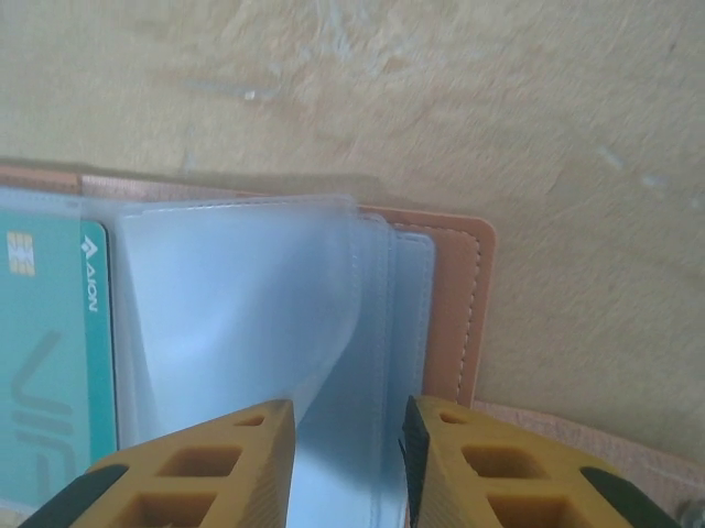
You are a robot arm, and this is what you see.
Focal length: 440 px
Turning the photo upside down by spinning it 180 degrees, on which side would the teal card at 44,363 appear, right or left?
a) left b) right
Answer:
b
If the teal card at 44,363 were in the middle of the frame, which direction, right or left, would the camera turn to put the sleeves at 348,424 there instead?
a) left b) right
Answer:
b
